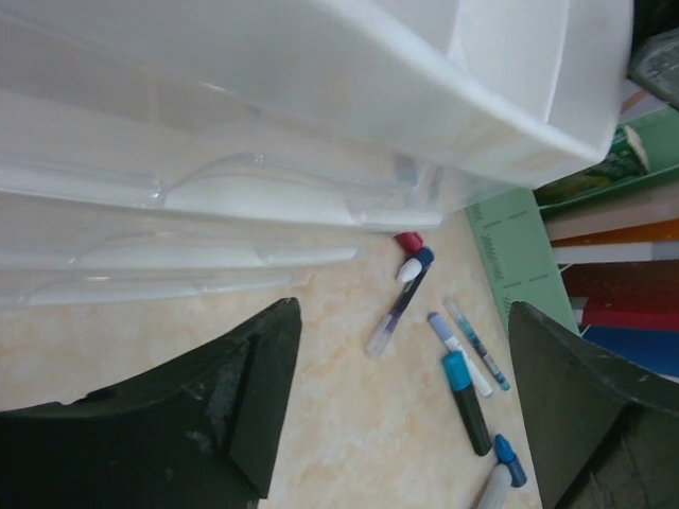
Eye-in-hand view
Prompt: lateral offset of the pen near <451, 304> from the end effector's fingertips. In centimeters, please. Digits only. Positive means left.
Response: -5.5

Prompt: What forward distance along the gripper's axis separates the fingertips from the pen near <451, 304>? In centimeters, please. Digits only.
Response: 20.1

